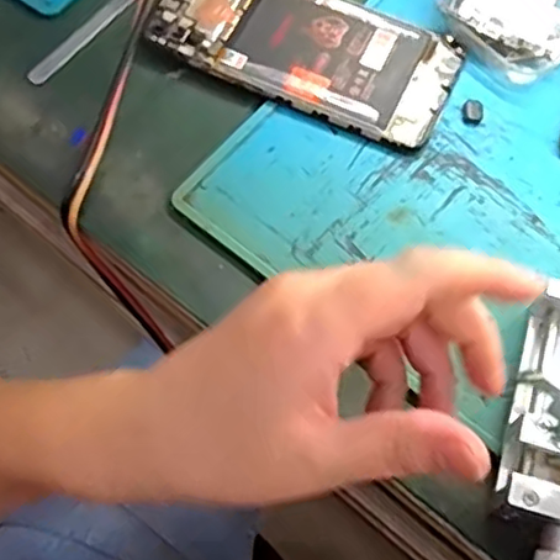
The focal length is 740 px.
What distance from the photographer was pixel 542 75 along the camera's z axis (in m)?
0.381

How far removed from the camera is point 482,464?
0.718 ft

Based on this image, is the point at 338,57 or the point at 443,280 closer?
the point at 443,280

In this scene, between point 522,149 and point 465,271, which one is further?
point 522,149

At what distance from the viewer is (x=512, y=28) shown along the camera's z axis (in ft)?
1.247

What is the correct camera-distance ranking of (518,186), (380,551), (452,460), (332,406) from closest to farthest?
(452,460)
(332,406)
(518,186)
(380,551)

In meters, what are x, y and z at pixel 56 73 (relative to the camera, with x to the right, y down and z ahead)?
(-0.116, -0.108, 0.395)

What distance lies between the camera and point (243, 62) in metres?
0.384

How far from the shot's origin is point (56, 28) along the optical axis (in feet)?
1.327

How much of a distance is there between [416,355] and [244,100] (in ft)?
0.576

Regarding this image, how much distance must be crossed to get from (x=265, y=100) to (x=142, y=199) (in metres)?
0.081

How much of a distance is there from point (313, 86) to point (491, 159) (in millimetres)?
96

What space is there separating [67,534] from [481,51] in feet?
1.376

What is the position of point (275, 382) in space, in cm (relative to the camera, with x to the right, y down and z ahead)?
(-0.1, 3.3, 23.7)

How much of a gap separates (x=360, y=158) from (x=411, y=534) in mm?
233

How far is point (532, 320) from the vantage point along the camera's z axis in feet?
1.070

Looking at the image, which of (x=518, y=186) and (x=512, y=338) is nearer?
(x=512, y=338)

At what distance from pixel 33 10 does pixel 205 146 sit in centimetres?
12.9

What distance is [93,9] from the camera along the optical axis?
0.407 meters

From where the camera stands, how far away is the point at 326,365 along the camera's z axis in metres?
0.236

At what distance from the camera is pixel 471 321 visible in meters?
0.258

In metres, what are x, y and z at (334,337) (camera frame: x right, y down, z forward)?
(0.017, 0.018, 0.234)

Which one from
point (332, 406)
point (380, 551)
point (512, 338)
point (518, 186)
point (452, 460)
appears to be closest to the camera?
point (452, 460)
